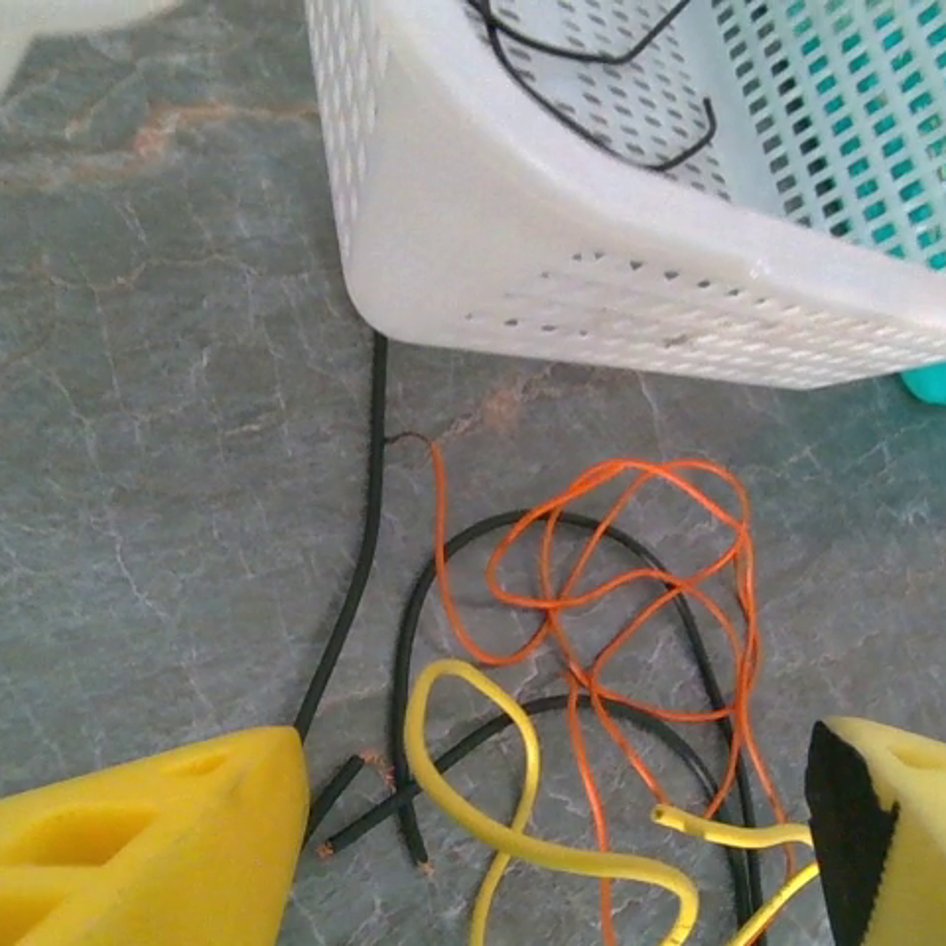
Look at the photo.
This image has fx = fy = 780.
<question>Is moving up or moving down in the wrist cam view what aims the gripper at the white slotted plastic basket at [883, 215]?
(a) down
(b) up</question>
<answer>b</answer>
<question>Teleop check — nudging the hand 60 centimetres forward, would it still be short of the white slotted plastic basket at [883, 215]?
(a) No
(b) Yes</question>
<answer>a</answer>
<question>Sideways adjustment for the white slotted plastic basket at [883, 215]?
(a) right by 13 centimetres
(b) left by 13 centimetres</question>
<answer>a</answer>
